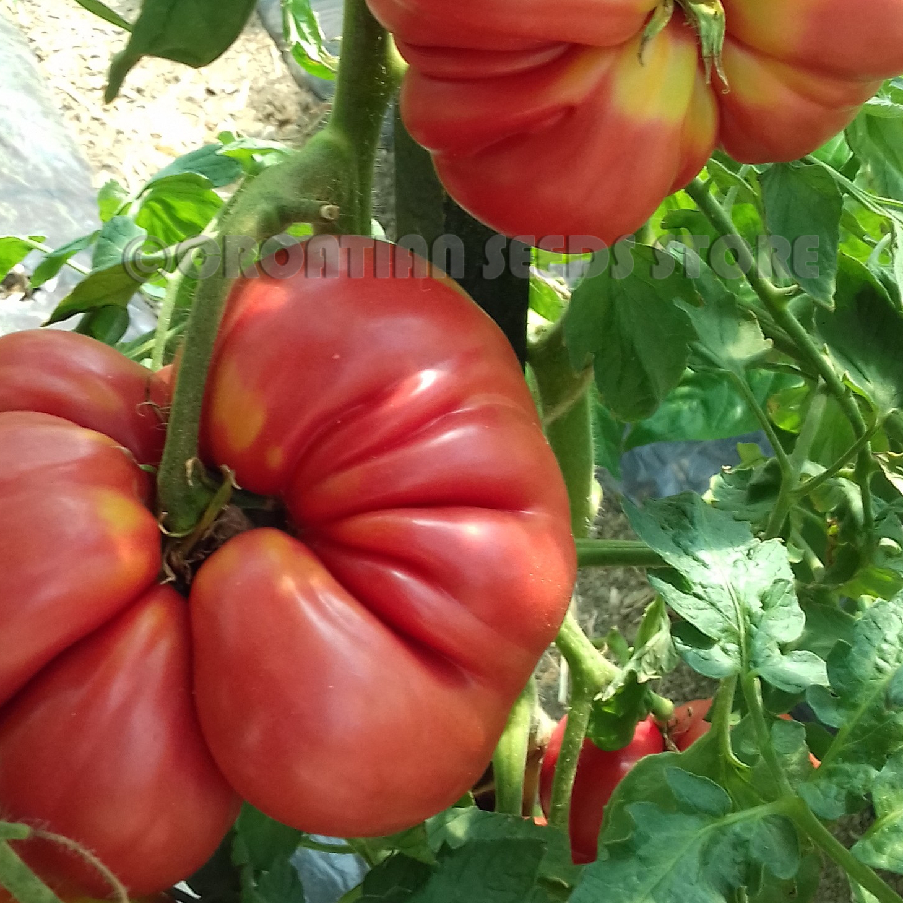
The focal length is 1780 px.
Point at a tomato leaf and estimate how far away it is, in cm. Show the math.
Position in the image: (726, 593)
Opposite edges: (655, 501), (801, 691)
Size in pixels = sqrt((801 - 655)^2 + (691 - 501)^2) = 240 px
Actual size: about 5.5 cm
Depth = focal length * actual size / size in pixels = 1780 * 5.5 / 240 = 40.8 cm
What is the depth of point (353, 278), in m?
0.38
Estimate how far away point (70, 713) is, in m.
0.35
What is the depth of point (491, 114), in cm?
36.5
